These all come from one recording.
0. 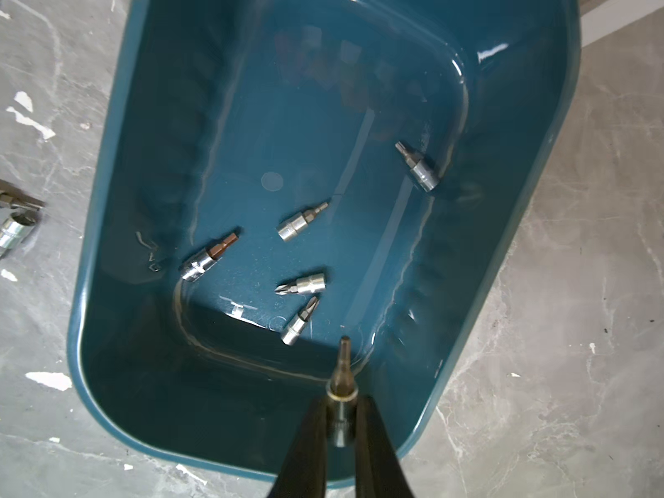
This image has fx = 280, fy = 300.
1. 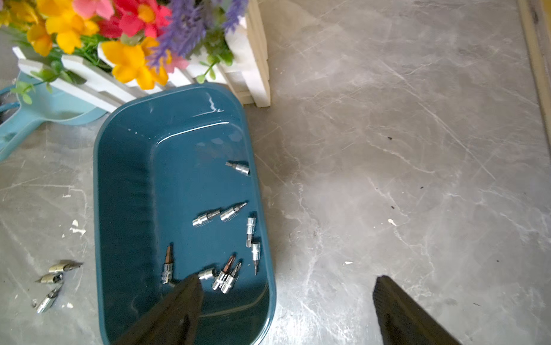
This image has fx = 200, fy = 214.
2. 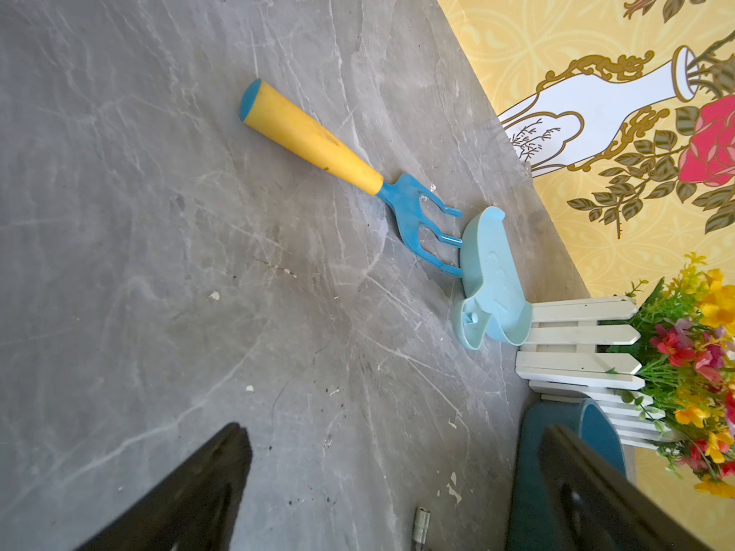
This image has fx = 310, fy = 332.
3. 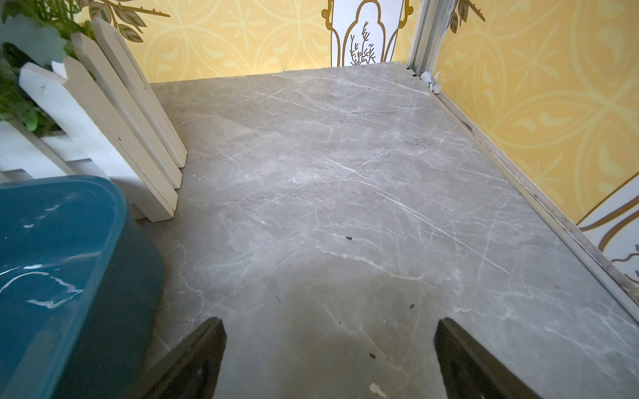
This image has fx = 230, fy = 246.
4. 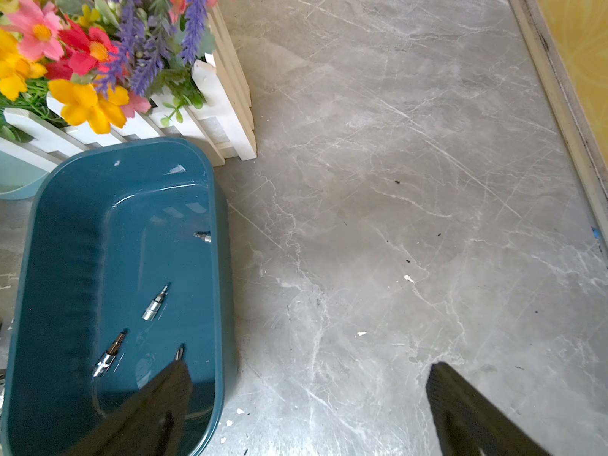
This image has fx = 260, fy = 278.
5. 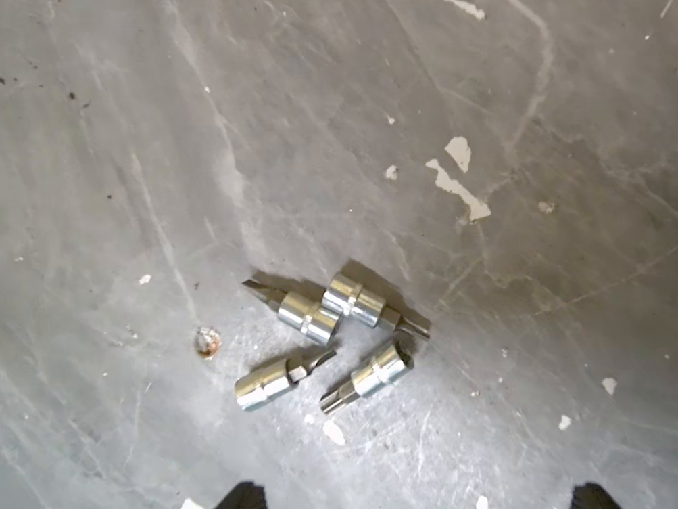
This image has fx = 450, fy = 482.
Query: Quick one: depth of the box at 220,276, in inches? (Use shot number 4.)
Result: 8.0 inches
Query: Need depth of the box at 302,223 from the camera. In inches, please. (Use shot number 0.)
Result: 6.8 inches
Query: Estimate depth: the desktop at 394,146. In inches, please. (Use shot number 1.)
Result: 9.6 inches
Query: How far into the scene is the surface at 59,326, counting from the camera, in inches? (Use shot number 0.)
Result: 7.1 inches
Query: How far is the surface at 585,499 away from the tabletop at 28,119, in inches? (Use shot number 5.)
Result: 7.6 inches
